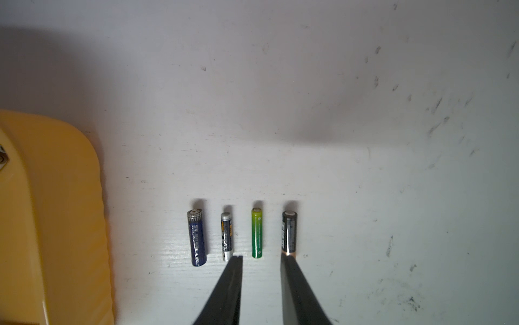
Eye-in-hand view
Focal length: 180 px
### The blue battery located at x=199, y=257 is on the left or the right of the end effector?
Left.

### Q: how far are the fingertips from the green battery located at x=256, y=211 in centimeters? Round it. Don't use digits.
Seven centimetres.

### Question for the scene: gripper goes 3 centimetres ahead in its facing direction — is the blue battery located at x=199, y=257 still beyond it?
Yes.

